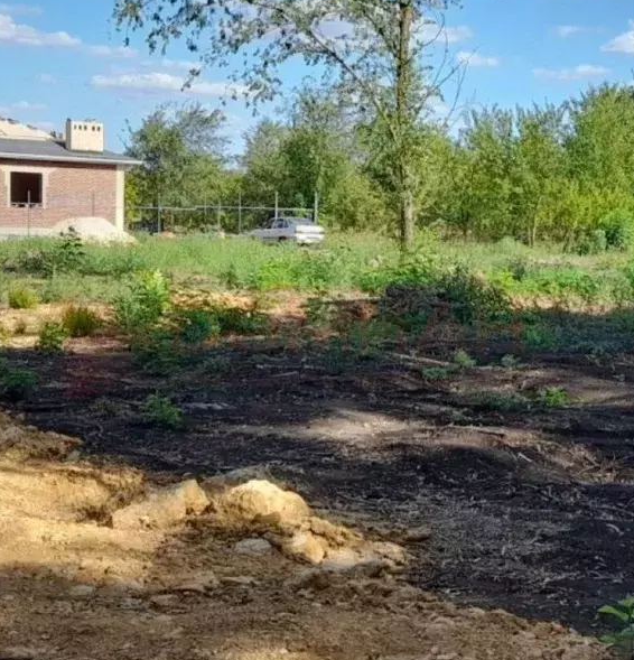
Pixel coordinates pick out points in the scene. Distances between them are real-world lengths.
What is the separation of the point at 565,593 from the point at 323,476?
5.64ft

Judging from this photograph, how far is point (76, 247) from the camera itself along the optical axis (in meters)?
14.3

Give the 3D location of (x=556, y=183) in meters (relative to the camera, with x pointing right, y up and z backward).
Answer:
(2.87, 1.76, -13.58)

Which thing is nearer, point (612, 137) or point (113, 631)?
point (113, 631)

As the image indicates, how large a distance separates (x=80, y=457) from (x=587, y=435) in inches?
102

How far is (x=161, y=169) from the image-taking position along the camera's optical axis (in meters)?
33.2

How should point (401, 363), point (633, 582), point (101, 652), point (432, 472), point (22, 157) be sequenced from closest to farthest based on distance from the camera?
point (101, 652)
point (633, 582)
point (432, 472)
point (401, 363)
point (22, 157)

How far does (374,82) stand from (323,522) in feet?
43.9

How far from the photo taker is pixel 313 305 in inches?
410

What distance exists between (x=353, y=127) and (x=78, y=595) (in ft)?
53.7

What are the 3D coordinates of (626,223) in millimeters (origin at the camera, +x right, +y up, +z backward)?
(1600, 550, -5858)

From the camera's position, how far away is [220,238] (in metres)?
22.1

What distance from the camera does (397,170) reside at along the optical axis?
16446 millimetres

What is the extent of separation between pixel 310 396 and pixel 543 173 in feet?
33.3

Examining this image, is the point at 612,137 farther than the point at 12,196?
No

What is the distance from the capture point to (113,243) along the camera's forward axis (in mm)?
19951

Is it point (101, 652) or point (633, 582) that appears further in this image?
point (633, 582)

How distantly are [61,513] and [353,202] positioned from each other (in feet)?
88.3

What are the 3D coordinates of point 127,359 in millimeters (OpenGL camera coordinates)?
(-1447, -222, -8513)

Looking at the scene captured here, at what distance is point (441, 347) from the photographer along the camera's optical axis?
9135mm

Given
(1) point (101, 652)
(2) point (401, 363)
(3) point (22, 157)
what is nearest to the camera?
(1) point (101, 652)

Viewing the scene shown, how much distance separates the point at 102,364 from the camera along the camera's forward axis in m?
8.24

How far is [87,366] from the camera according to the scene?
26.6 feet
